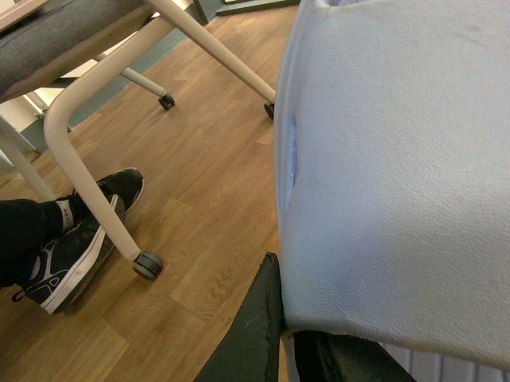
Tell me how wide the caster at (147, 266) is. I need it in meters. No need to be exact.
Around 0.06 m.

